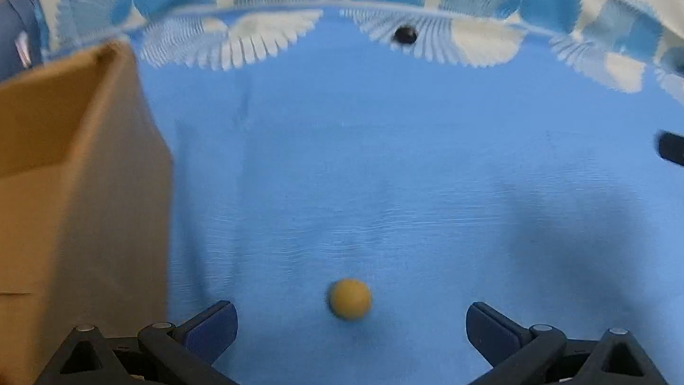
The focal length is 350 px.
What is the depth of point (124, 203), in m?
0.176
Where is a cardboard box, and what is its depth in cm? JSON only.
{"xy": [75, 187], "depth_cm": 12.3}
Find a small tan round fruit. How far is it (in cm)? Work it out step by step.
Position in the image: (349, 300)
Edges: (326, 299), (372, 299)
Size in the image = 372 - 326 = 46 px
Real size ≈ 3.1 cm
Distance from the camera = focal length * real size / size in the image = 350 * 3.1 / 46 = 23.6 cm
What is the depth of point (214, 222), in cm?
25.8
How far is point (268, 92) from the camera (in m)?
0.338
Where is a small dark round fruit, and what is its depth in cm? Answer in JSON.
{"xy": [404, 34], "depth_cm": 39.7}
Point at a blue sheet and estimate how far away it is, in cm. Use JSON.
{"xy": [435, 187], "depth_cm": 29.1}
